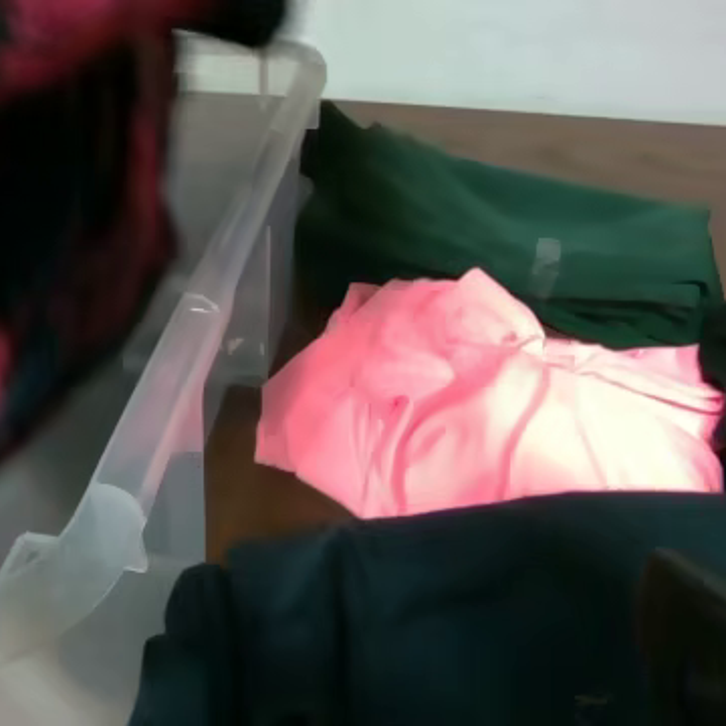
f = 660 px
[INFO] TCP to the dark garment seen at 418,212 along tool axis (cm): 30
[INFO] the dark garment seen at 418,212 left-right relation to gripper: right
